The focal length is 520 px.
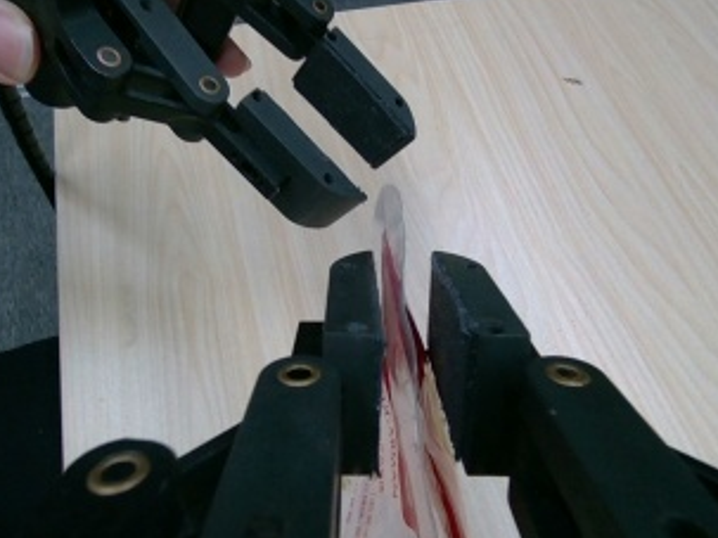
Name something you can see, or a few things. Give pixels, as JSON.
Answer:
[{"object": "thin bag", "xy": [392, 233]}]

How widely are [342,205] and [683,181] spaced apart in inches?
12.74

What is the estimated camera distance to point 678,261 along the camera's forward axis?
13.02 inches

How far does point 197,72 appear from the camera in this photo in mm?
122

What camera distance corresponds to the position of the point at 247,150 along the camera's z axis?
0.134 meters

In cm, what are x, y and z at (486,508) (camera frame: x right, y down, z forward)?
(6.4, 12.0, 26.0)

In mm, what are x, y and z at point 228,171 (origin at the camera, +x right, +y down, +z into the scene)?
(-85, -64, 336)

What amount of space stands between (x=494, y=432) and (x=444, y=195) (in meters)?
0.275

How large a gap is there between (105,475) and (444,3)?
450mm

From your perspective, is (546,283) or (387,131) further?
(546,283)

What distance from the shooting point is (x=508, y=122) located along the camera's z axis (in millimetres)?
372

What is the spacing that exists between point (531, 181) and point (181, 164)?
0.771 feet

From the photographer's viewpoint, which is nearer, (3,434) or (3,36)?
(3,36)

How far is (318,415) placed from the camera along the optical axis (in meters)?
0.062

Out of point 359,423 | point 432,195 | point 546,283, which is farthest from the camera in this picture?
point 432,195

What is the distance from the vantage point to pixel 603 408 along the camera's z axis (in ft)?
0.208

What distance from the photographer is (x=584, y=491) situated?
5.4cm

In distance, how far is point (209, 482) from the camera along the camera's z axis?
0.062 metres
